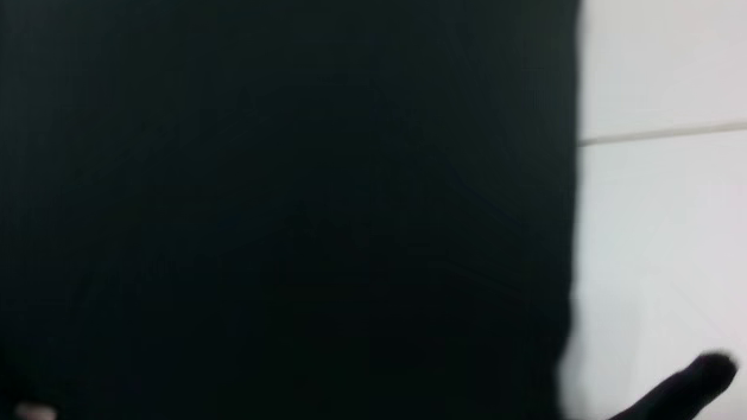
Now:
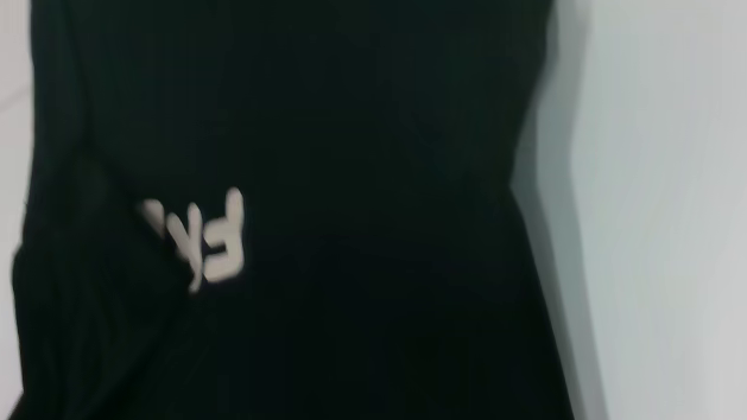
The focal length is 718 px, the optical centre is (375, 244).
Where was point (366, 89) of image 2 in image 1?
[347, 379]
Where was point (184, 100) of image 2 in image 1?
[122, 305]
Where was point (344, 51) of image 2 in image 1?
[330, 329]
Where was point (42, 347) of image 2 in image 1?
out of view
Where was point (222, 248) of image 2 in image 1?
out of view
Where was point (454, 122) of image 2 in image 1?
out of view
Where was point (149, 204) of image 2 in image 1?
[39, 408]
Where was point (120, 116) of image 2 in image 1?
[32, 291]
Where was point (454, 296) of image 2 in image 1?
out of view
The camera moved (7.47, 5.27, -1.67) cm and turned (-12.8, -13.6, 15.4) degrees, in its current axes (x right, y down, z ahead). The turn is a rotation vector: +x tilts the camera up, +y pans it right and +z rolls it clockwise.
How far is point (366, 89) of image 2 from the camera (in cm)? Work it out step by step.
Same point in image 1: (347, 379)
Lens distortion: small
With the camera's turn undone = (347, 379) rotated by (12.8, 13.6, -15.4) degrees = (533, 199)
Disparity in x = 533 - 366 = 167 px
Pixels from centre = 533 - 375 = 158 px
Depth = (focal length · move right - pixels from centre · move ahead) / disparity = (718 · 7.47 - 158 · (-1.67)) / 167 = (5363.46 - (-263.86)) / 167 = 5627.32 / 167 = 33.7 cm
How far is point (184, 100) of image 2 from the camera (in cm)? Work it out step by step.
Same point in image 1: (122, 305)
Lens distortion: small
With the camera's turn undone = (122, 305) rotated by (12.8, 13.6, -15.4) degrees = (304, 186)
Disparity in x = 304 - 184 = 120 px
Pixels from centre = 304 - 375 = -71 px
Depth = (focal length · move right - pixels from centre · move ahead) / disparity = (718 · 7.47 - (-71) · (-1.67)) / 120 = (5363.46 - 118.57) / 120 = 5244.89 / 120 = 43.7 cm
